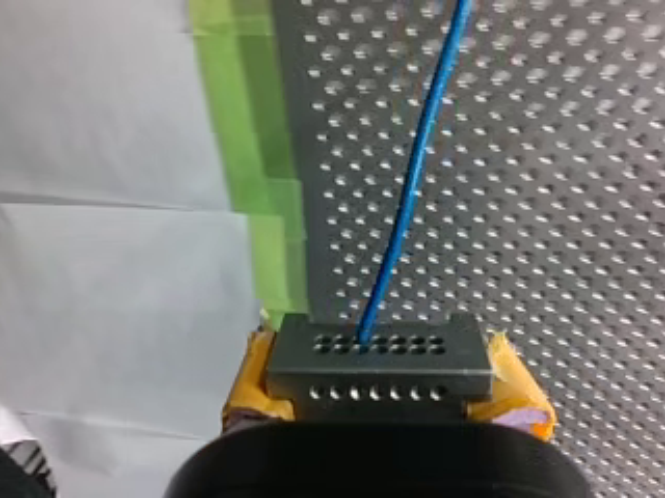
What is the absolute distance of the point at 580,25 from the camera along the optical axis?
0.340m

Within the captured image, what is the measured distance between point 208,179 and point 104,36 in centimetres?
10.6

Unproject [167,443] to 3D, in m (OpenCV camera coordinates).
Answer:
(-0.154, 0.182, 0.593)

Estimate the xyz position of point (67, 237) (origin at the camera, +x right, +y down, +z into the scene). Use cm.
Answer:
(-20.0, -0.8, 48.9)

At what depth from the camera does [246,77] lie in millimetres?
394

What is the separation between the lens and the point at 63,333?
1.820 feet

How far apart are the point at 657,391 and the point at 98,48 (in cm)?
45.1

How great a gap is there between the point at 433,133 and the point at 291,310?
0.175 meters

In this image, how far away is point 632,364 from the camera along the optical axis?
439mm

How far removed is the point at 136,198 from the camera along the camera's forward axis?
1.497 feet

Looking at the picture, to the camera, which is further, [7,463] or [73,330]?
[7,463]

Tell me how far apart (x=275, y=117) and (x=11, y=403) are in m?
0.430

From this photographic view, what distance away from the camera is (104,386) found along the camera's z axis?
582 millimetres

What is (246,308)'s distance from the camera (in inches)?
19.13

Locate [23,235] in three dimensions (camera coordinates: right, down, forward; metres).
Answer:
(-0.236, -0.010, 0.498)

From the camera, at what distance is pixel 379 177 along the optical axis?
411mm

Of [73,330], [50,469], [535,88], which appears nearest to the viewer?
[535,88]

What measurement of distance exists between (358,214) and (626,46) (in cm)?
18.9

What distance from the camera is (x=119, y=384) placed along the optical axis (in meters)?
0.574

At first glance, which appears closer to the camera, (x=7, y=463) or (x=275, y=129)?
(x=275, y=129)

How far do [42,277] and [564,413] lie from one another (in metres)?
0.428

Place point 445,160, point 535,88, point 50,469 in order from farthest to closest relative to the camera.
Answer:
point 50,469, point 445,160, point 535,88

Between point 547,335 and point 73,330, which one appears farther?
point 73,330
